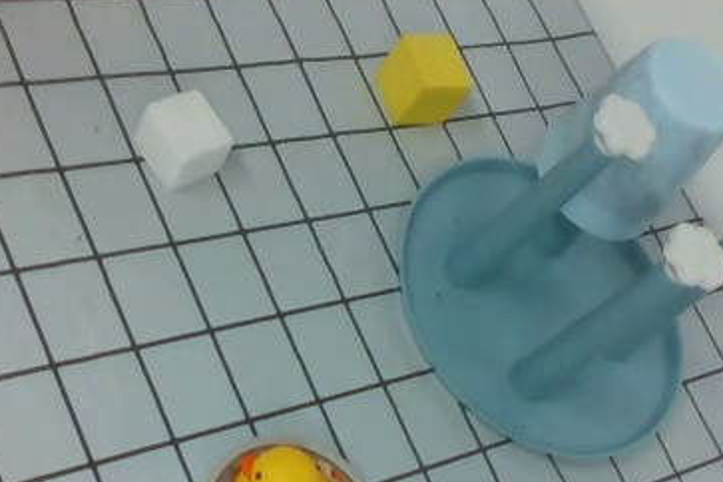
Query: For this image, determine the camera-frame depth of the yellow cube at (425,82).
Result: The camera is 65.8 cm from the yellow cube at (425,82).
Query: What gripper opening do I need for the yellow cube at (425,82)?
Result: Approximately 5.4 cm.
